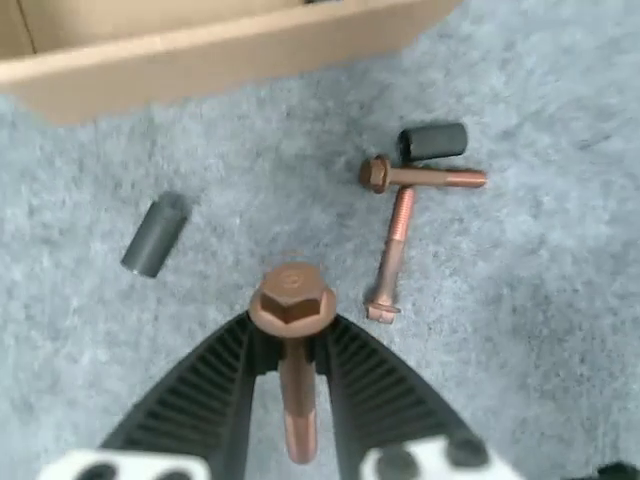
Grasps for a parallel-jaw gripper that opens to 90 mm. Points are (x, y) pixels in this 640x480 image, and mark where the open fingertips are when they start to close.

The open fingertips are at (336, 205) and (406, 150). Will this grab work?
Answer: No

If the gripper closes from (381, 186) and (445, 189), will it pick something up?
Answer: No

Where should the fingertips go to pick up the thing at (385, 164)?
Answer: [[343, 173], [399, 176]]

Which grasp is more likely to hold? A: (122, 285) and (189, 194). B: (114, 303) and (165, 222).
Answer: A

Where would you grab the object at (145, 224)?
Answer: [[116, 220], [194, 257]]

